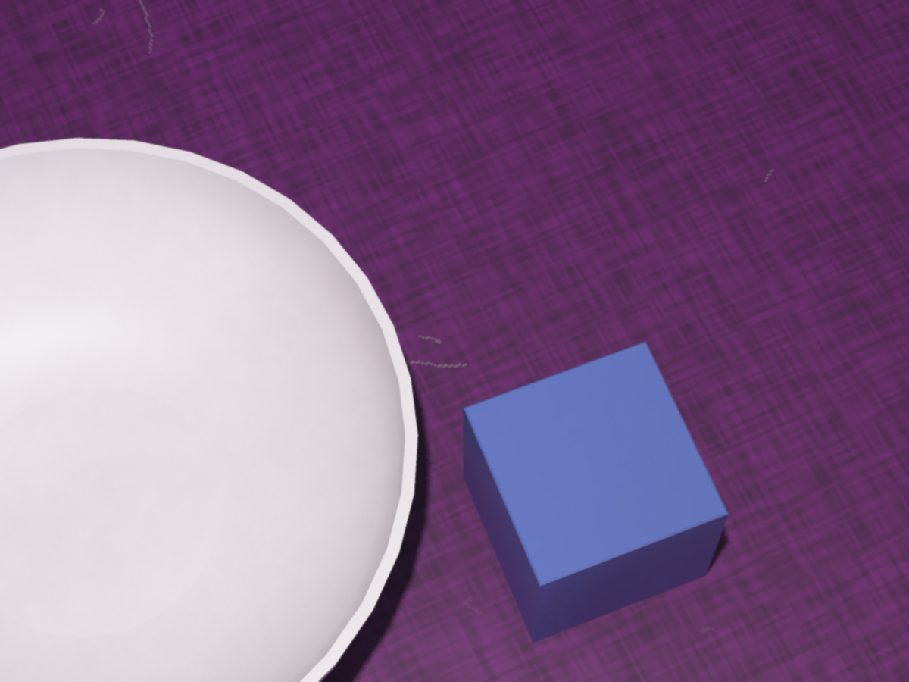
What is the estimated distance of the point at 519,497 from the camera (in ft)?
1.52

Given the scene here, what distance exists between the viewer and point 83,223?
20.60 inches

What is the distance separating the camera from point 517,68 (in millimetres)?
573

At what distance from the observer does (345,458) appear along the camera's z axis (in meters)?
0.50

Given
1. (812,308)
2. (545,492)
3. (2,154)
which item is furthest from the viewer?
(812,308)

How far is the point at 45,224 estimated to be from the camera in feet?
1.71

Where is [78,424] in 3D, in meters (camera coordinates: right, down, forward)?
(-0.102, 0.023, 0.521)

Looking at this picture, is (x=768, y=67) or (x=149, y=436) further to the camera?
(x=768, y=67)

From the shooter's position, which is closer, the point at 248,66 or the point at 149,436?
the point at 149,436

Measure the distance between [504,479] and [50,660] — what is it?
0.419 ft

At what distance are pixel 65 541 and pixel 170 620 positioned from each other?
0.04 meters

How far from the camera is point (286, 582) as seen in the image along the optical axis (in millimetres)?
496

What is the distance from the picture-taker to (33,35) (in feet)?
1.90

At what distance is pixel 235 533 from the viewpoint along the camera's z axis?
1.665 ft

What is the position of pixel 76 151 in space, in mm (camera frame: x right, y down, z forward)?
(-99, -50, 507)

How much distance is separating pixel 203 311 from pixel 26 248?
0.05 metres

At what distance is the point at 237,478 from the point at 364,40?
145 mm

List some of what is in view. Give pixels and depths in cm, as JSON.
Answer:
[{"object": "block", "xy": [591, 490], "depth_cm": 46.5}]
